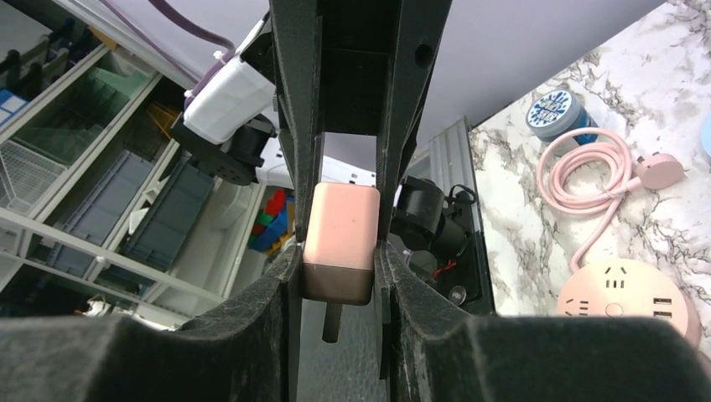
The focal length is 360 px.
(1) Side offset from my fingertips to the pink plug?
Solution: 324 mm to the right
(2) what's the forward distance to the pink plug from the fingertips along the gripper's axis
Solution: 179 mm
